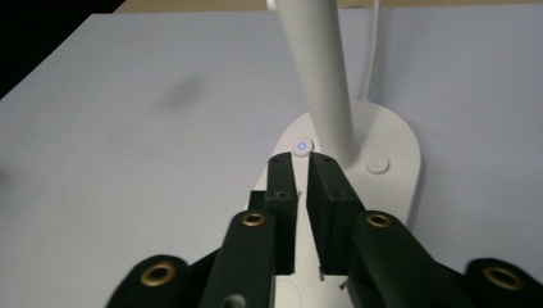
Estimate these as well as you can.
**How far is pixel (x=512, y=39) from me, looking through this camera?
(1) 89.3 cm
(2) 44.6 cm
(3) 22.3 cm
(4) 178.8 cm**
(3) 22.3 cm

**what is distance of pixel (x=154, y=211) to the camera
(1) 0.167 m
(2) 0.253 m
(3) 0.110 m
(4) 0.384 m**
(2) 0.253 m

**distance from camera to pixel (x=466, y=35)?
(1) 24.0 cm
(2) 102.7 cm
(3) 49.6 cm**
(1) 24.0 cm

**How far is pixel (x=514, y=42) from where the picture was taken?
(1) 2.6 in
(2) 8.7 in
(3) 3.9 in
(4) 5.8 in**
(2) 8.7 in

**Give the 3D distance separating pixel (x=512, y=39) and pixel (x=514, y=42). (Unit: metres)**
0.005 m.

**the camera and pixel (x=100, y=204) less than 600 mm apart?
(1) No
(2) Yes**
(2) Yes

